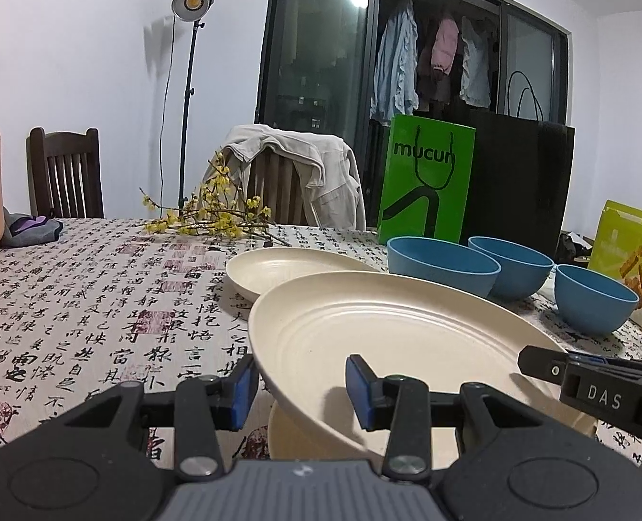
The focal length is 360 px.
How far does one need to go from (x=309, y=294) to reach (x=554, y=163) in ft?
2.264

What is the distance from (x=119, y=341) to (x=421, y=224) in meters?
0.608

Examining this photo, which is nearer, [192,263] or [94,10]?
[192,263]

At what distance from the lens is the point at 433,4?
2300mm

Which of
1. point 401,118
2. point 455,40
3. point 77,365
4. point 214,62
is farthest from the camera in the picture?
point 455,40

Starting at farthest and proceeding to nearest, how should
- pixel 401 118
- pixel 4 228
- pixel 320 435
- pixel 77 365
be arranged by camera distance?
pixel 401 118 → pixel 4 228 → pixel 77 365 → pixel 320 435

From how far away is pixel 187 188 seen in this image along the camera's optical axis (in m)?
1.798

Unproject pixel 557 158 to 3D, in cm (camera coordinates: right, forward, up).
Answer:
(50.6, 62.0, 22.2)

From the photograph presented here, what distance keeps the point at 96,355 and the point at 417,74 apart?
3.128 metres

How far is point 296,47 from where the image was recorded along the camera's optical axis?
6.386ft

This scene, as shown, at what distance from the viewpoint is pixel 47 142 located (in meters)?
0.752

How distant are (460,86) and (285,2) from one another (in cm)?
175.3

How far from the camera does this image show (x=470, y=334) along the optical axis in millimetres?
237

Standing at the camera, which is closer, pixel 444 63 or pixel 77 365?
pixel 77 365

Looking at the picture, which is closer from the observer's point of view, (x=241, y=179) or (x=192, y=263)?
(x=192, y=263)

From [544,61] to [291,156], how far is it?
2.443 m

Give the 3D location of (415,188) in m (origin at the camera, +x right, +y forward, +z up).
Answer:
(0.193, 0.702, 0.148)

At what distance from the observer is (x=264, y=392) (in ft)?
0.838

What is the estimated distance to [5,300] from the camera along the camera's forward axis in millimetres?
306

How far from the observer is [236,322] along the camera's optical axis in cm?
35.7

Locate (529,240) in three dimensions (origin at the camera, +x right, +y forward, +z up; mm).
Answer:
(463, 696, 49)

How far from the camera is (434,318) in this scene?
9.85 inches

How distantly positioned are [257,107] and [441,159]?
1.573 meters
